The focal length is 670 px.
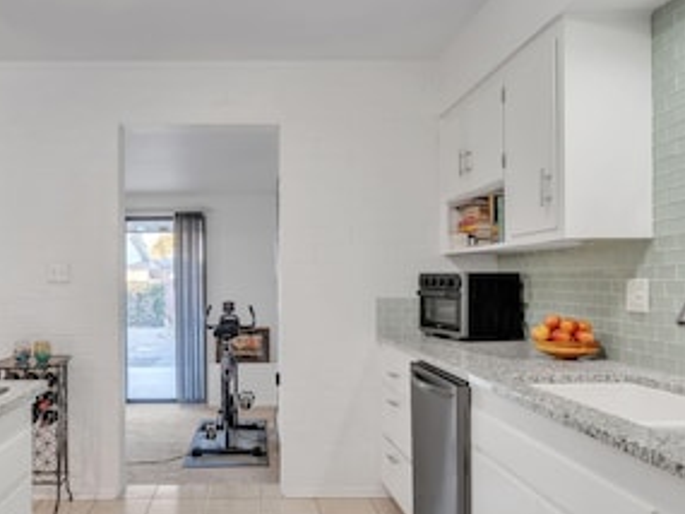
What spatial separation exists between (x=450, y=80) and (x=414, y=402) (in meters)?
1.73

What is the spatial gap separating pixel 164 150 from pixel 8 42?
6.13 ft

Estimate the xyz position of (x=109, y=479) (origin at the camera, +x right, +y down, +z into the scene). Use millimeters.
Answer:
(-1297, 1229, 3515)

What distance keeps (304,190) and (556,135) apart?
1.58 m

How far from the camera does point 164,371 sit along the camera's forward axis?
7136 mm

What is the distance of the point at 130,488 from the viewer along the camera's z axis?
3.72 meters

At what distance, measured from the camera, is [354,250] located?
3.85 m

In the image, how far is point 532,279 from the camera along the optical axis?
349 cm

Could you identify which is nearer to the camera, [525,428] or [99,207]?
[525,428]

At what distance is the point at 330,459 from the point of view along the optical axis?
12.3ft

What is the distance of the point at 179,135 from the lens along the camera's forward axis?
461 centimetres

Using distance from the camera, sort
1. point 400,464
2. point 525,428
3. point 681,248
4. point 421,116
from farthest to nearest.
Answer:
1. point 421,116
2. point 400,464
3. point 681,248
4. point 525,428

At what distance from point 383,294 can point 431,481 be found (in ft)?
4.44

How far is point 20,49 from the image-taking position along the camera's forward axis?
335 centimetres

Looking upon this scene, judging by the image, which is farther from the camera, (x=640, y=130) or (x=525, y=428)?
(x=640, y=130)

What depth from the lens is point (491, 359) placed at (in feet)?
9.13

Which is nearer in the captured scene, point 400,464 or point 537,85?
point 537,85

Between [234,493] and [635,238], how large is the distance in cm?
246

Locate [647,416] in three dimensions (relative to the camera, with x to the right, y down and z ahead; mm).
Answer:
(852, 463, 2058)

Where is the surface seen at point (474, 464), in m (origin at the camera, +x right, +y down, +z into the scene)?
(0.43, 0.71, 2.34)

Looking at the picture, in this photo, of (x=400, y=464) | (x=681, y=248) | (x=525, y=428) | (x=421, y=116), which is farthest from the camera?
(x=421, y=116)

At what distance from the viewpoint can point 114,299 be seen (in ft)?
11.7

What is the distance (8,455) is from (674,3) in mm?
2516
